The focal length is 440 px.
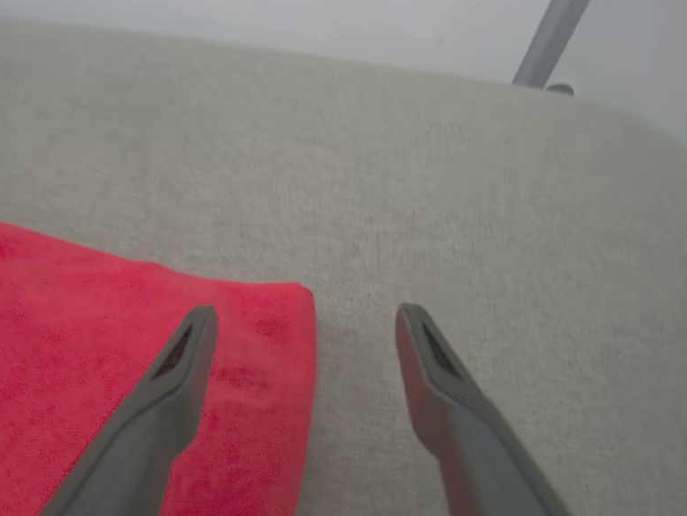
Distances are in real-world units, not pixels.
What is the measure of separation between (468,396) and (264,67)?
0.315m

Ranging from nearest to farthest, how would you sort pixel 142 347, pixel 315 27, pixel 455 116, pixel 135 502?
pixel 135 502
pixel 142 347
pixel 455 116
pixel 315 27

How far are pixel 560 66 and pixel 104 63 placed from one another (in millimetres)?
529

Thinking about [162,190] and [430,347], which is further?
[162,190]

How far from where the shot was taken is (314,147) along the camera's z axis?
0.284m

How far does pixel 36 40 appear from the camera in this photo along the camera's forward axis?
0.316m

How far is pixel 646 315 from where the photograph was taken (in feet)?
0.843

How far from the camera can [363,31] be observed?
518 mm

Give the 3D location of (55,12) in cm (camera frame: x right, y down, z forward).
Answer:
(-35.1, -30.0, 48.9)

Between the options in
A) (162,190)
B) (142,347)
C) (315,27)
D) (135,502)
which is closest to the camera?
(135,502)

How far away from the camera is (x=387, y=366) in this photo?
0.209 meters

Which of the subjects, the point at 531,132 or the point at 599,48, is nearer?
the point at 531,132

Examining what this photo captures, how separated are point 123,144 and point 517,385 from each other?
0.253m

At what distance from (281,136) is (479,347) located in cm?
17.2

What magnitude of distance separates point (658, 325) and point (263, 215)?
0.726 feet

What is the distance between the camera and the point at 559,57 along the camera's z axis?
0.551 m

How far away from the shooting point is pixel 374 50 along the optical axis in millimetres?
536

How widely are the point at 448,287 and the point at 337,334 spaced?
6.7 cm

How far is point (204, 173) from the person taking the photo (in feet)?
0.831

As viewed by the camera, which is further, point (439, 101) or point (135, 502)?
point (439, 101)

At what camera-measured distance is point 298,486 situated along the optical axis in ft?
0.529

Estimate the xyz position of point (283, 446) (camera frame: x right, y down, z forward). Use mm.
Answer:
(-22, 67, 159)

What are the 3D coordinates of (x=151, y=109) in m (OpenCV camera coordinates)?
(-0.128, -0.099, 0.279)
